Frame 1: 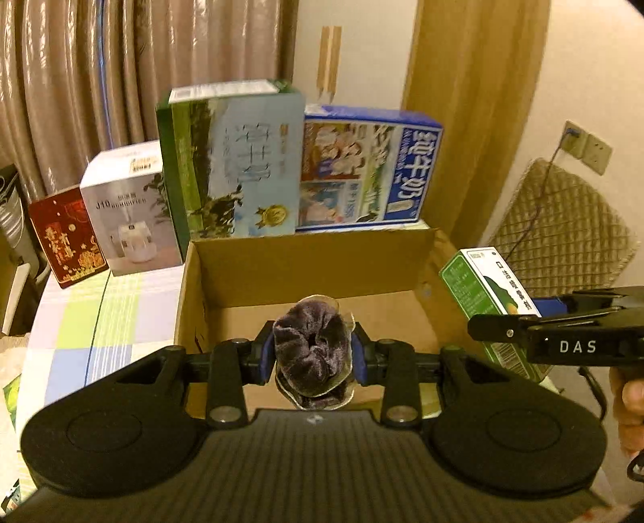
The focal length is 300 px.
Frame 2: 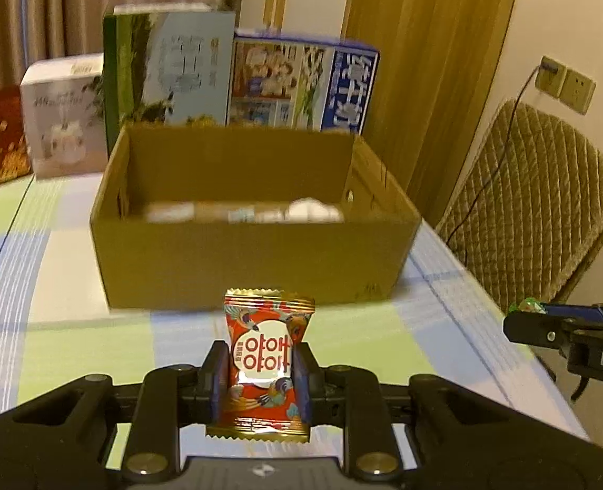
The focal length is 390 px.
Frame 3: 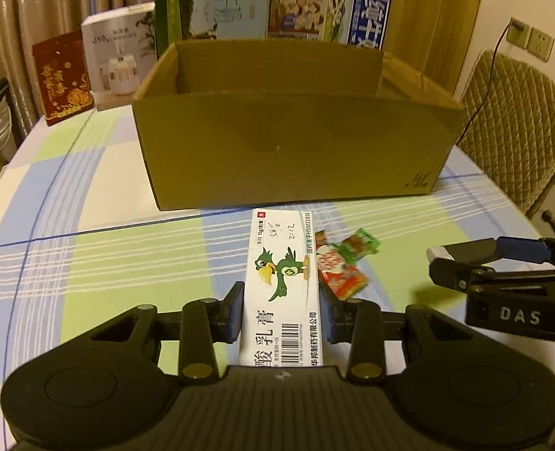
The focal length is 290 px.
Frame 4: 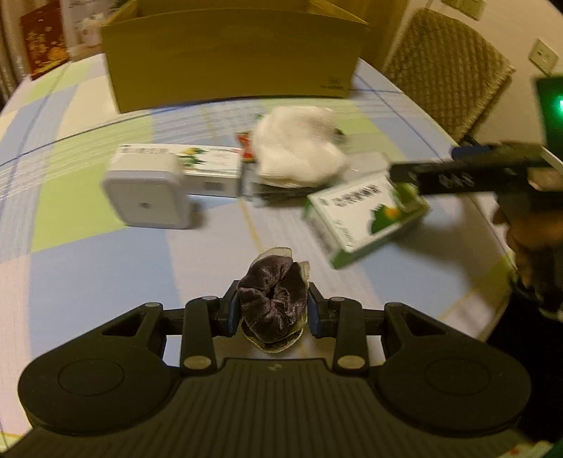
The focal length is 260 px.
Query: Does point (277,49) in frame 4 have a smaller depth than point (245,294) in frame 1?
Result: Yes
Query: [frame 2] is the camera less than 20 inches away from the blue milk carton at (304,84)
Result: No
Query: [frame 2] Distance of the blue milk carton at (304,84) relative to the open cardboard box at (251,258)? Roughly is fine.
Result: 17 inches
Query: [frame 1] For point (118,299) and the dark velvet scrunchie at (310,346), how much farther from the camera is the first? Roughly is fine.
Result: 11 inches
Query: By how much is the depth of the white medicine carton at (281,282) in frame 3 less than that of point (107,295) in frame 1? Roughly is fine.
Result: 10 inches
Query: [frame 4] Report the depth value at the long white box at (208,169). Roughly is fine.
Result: 8 inches
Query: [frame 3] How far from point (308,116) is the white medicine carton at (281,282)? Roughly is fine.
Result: 6 inches
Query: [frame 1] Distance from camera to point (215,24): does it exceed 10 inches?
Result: Yes
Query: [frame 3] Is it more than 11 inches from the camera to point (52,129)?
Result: Yes
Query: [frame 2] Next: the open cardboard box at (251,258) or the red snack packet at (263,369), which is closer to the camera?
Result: The red snack packet
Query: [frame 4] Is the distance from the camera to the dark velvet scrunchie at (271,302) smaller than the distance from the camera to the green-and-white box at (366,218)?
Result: Yes
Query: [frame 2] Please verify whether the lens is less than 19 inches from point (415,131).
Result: No
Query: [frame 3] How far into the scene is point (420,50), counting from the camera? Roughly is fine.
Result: 27 inches
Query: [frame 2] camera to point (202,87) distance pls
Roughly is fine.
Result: 23 inches
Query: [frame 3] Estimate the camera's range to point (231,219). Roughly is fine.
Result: 12 inches
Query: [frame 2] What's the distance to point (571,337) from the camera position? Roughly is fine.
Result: 6 inches
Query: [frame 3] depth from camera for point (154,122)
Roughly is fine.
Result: 8 inches
